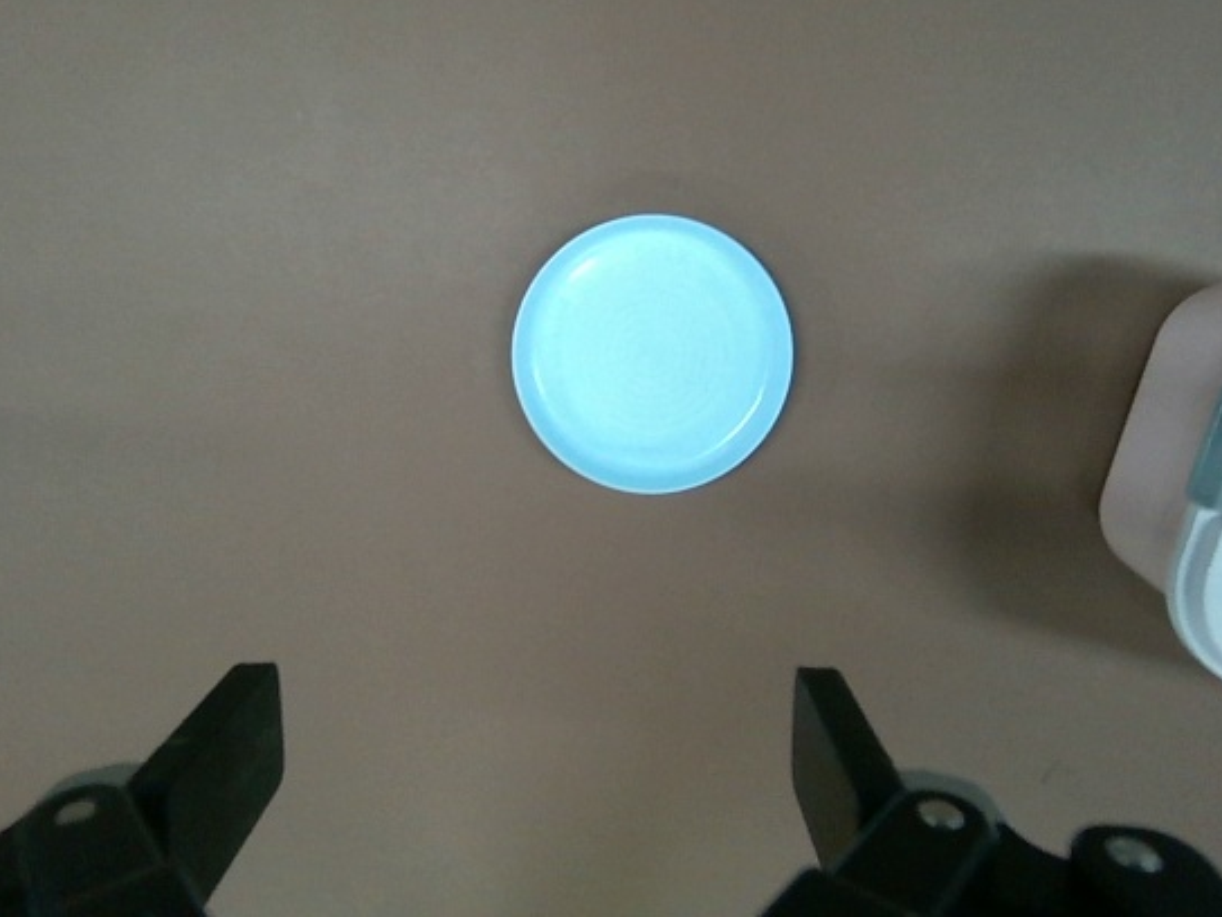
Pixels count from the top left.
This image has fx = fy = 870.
How far does the camera sit from the light blue plate? ~23.0 inches
How much is the width of the light blue plate? ~7.3 inches
